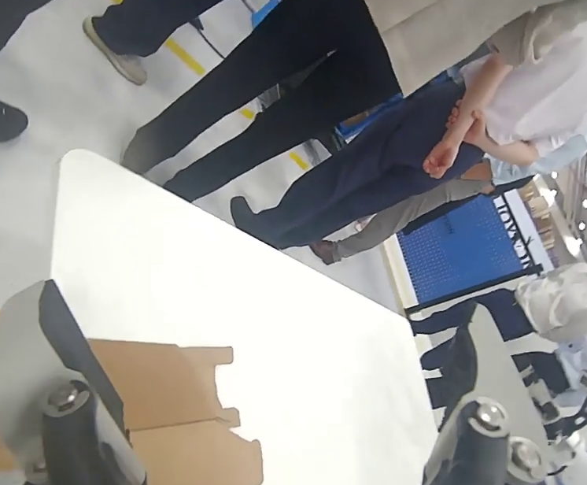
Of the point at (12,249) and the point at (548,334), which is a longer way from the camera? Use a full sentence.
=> Between the point at (12,249) and the point at (548,334), the object deeper in the scene is the point at (548,334).
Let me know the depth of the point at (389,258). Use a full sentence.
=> The distance between the lens and the point at (389,258) is 12.0 feet.
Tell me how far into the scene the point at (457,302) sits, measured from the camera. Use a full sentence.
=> The distance from the camera to the point at (457,302) is 10.9 feet.
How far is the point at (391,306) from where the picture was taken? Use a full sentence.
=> Relative to the camera, the point at (391,306) sits at a depth of 10.3 feet.
